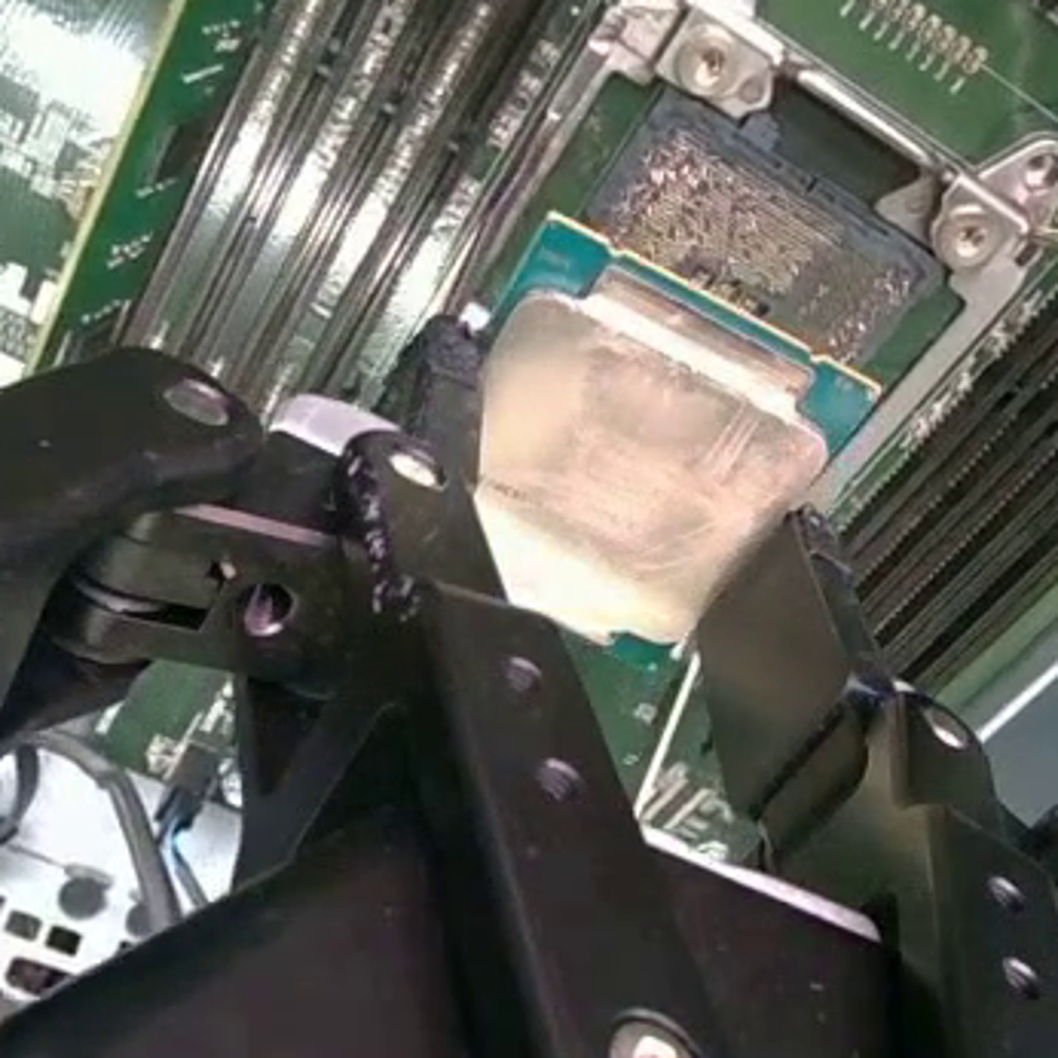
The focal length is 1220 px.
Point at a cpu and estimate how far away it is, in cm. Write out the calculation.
Pixel: (649, 435)
Edges: (481, 377), (762, 526)
Apparent size = sqrt((762 - 481)**2 + (526 - 377)**2) = 318 px
Actual size ~ 4.0 cm
Depth = focal length * actual size / apparent size = 1220 * 4.0 / 318 = 15.3 cm
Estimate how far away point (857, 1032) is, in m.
0.082
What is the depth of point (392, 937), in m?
0.070
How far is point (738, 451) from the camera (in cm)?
14.4
